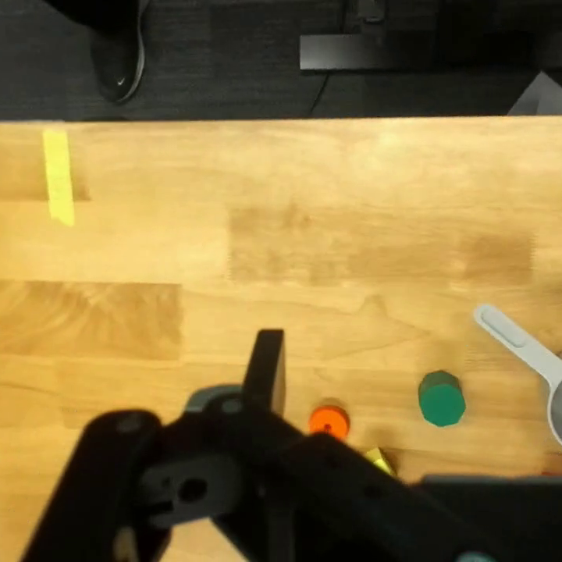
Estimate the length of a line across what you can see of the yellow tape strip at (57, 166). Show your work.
Physical size ~ 8.5 cm
Edge pixels: (54, 130), (62, 222)
Size in pixels = sqrt((62 - 54)**2 + (222 - 130)**2) = 92 px
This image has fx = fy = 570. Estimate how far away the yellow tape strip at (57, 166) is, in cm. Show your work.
Distance from the camera = focal length * physical size / size in pixels = 570 * 8.5 / 92 = 52.7 cm
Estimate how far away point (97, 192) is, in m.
0.53
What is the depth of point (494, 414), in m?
0.52
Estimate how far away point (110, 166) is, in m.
0.52
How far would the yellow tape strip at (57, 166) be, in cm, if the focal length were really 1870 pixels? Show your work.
Distance from the camera = focal length * physical size / size in pixels = 1870 * 8.5 / 92 = 172.8 cm
